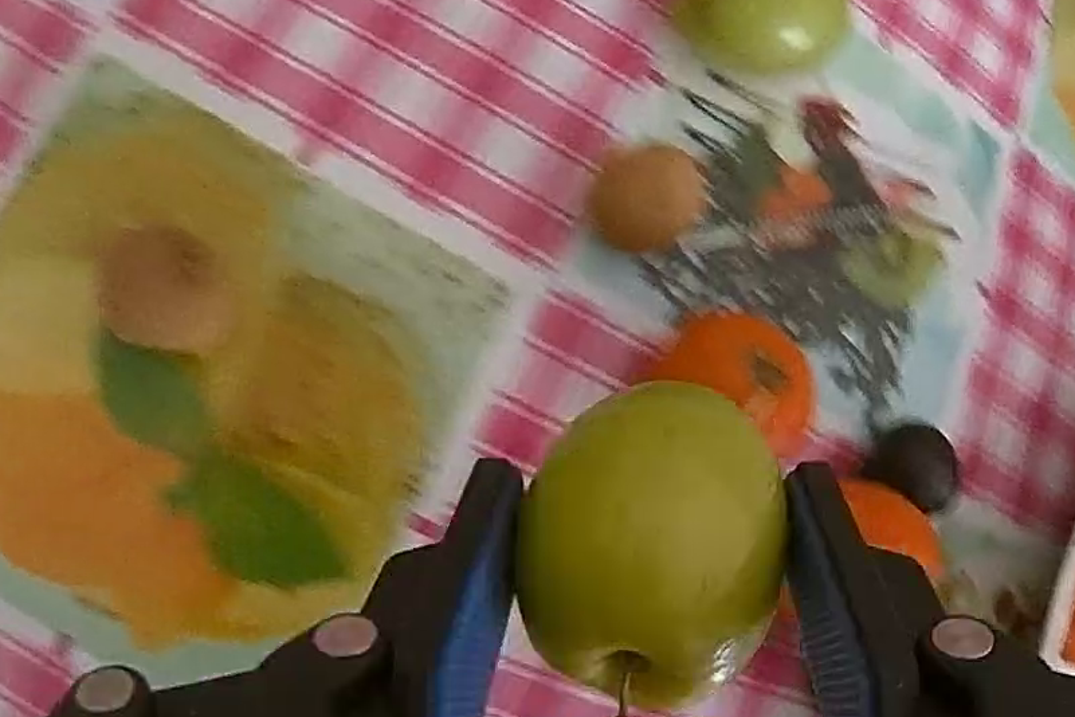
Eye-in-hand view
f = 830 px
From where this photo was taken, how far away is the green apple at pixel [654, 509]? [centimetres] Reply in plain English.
9.7 cm from the camera.

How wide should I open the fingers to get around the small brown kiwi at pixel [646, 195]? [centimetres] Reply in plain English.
2.6 cm or so.

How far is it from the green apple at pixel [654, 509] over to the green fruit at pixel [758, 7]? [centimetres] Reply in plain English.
They're about 13.8 cm apart.

